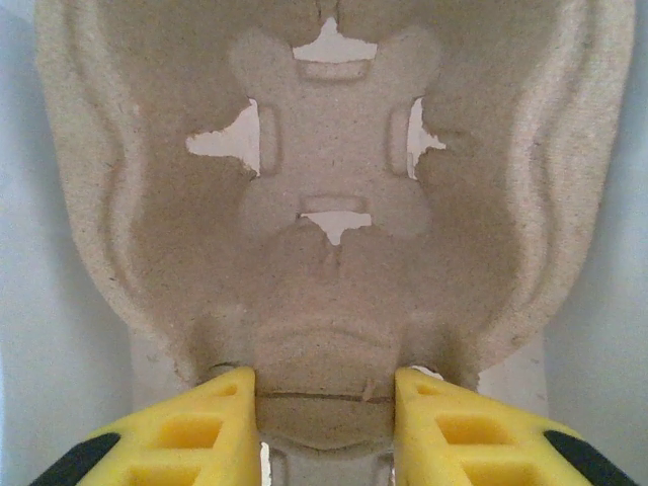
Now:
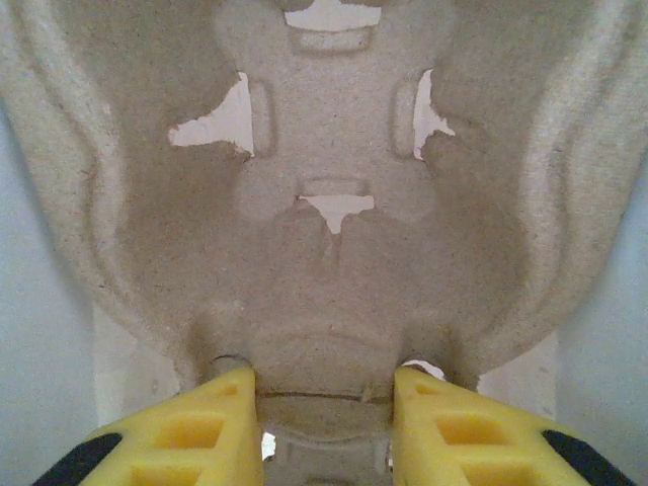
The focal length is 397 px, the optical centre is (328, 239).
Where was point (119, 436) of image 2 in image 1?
on the gripper
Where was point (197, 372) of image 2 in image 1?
moved
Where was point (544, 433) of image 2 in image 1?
on the gripper
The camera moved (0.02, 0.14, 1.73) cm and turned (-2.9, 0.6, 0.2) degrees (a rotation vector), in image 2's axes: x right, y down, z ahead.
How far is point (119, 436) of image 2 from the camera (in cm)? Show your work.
Same point in image 1: it moves with the camera, so can't triangulate
Estimated depth ≈ 6.3 cm
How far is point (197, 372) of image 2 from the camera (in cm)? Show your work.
Same point in image 1: it moved, so can't triangulate
Estimated depth ≈ 9.3 cm
